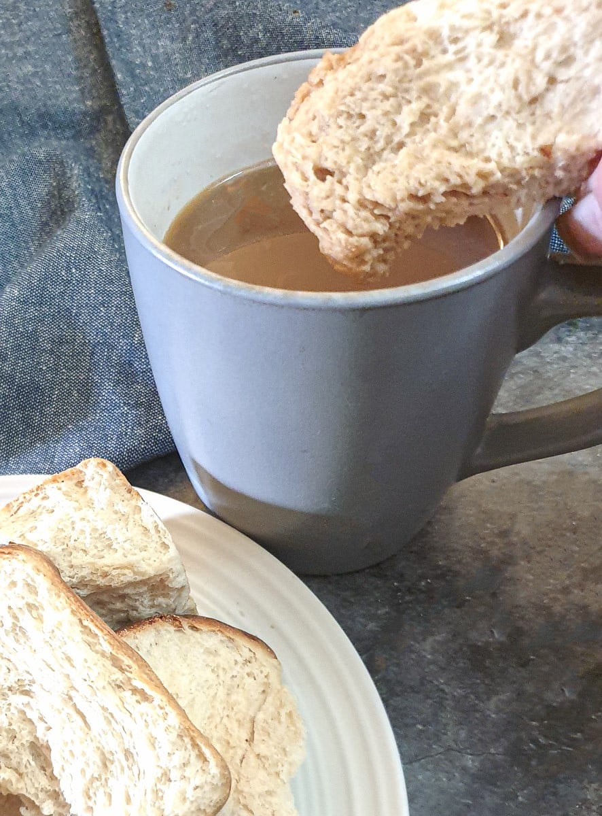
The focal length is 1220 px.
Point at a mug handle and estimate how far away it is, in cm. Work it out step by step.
Pixel: (564, 413)
Edges: (523, 461), (583, 265)
Apparent size = √((583 − 523)² + (461 − 265)²) = 205 px
Actual size ≈ 4.6 cm
Depth = focal length × actual size ÷ apparent size = 1220 × 4.6 ÷ 205 = 27.4 cm
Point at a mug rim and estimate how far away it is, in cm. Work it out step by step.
Pixel: (301, 296)
Edges: (118, 175), (500, 270)
Apparent size = √((500 − 118)² + (270 − 175)²) = 394 px
Actual size ≈ 7.4 cm
Depth = focal length × actual size ÷ apparent size = 1220 × 7.4 ÷ 394 = 22.9 cm
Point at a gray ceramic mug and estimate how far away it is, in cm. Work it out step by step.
Pixel: (329, 362)
Edges: (121, 162), (475, 472)
Apparent size = √((475 − 121)² + (472 − 162)²) = 471 px
Actual size ≈ 9.7 cm
Depth = focal length × actual size ÷ apparent size = 1220 × 9.7 ÷ 471 = 25.1 cm
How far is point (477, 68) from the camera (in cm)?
22.4
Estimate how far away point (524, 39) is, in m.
0.221
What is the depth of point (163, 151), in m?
0.272
